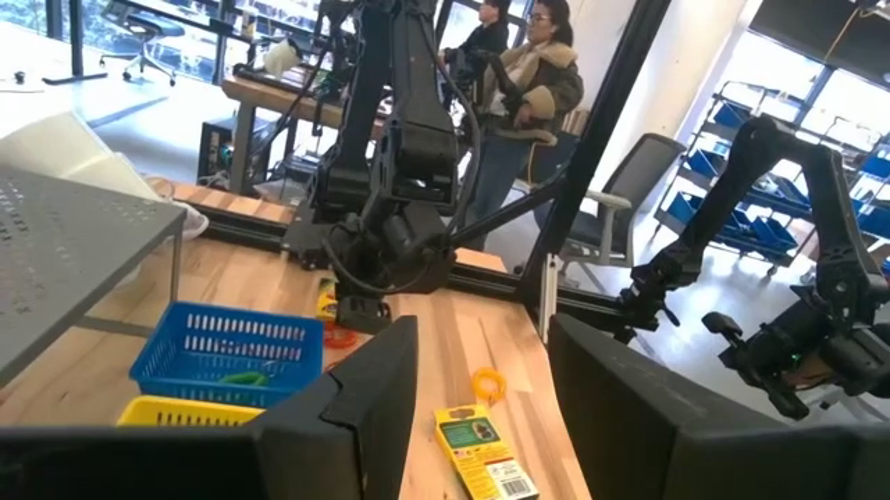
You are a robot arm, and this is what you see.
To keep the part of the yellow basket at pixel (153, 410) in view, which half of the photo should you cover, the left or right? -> right
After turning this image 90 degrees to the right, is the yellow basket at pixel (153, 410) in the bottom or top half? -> top
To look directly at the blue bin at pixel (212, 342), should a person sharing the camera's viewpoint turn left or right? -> left
